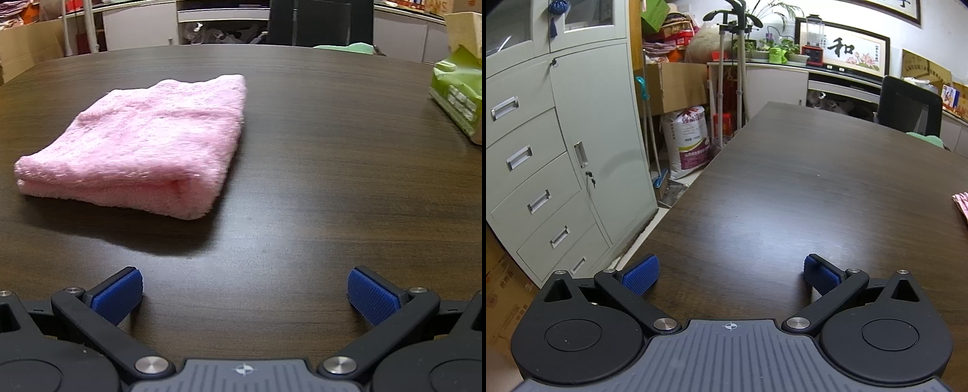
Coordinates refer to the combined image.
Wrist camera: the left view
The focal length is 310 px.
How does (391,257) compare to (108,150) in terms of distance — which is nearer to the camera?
(391,257)

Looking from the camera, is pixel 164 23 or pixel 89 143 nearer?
pixel 89 143

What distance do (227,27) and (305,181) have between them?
1564 mm

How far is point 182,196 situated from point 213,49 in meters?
0.445

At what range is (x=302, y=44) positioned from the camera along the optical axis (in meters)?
1.208

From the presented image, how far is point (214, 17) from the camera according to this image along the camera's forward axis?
4.491 ft

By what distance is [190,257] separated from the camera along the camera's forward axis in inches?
6.53

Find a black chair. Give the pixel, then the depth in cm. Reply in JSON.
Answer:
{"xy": [322, 13], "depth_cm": 113.3}

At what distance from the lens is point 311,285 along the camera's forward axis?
0.151 metres

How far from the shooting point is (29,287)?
0.146m

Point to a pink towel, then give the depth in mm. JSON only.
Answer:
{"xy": [155, 145], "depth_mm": 198}

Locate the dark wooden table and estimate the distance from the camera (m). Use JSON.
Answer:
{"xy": [322, 175], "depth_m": 0.222}

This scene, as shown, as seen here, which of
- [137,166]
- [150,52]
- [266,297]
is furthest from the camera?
[150,52]

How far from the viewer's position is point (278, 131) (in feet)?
0.900

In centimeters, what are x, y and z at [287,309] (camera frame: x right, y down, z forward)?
(2.1, 5.3, 14.0)

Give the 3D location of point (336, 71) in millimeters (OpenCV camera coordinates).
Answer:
(138, -180, 422)

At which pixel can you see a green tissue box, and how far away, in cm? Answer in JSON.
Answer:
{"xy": [480, 106], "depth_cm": 24.6}

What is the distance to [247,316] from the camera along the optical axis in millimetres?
138

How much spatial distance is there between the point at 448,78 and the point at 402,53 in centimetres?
128.6

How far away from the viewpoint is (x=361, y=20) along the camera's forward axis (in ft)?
3.602

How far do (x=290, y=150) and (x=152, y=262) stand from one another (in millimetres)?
142
